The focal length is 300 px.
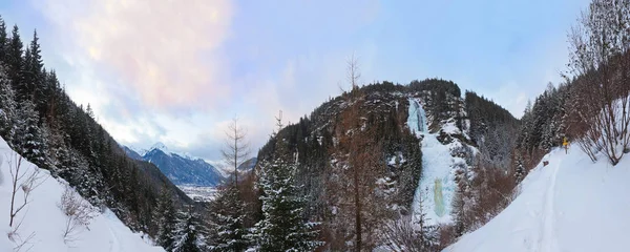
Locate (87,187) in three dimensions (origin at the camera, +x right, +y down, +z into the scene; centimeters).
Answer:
(-2038, 551, 2681)

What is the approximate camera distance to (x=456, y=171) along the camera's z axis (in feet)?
202

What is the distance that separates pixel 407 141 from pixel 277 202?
6280cm

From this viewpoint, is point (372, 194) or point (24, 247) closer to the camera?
point (24, 247)

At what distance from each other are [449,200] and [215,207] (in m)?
47.8

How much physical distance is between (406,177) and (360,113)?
50.6 meters

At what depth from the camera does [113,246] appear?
7766mm

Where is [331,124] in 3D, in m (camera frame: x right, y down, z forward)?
(0.60, -0.06, 10.95)

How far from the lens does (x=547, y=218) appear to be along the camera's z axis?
5508 millimetres

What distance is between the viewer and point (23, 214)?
555 cm

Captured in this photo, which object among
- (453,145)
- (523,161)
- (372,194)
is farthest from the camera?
(453,145)

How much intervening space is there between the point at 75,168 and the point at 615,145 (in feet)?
114

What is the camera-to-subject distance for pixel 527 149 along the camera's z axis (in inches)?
2106

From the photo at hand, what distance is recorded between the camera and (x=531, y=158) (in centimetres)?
3447

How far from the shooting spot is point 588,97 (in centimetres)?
597

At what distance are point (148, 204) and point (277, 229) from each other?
170 ft

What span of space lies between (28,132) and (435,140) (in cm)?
7705

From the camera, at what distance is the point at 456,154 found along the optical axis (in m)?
68.2

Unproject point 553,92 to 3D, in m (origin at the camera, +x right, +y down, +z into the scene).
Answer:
(51.61, -7.15, 64.62)

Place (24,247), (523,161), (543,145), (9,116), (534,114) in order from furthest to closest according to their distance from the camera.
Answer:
(534,114)
(543,145)
(523,161)
(9,116)
(24,247)

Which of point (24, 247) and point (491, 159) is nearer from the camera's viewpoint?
point (24, 247)

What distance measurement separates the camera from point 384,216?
9516 millimetres

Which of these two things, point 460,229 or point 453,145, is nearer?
point 460,229
